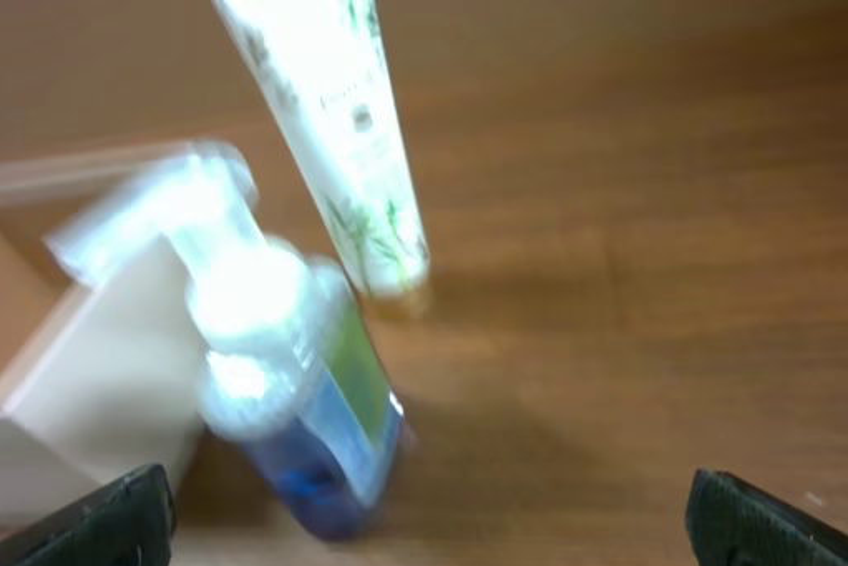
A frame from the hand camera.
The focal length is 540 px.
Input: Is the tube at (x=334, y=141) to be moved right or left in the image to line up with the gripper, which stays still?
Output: Right.
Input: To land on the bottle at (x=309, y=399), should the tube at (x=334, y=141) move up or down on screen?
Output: Down.
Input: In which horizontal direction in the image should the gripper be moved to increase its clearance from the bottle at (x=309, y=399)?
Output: Right.
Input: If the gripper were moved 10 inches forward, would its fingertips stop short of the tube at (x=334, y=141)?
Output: No.
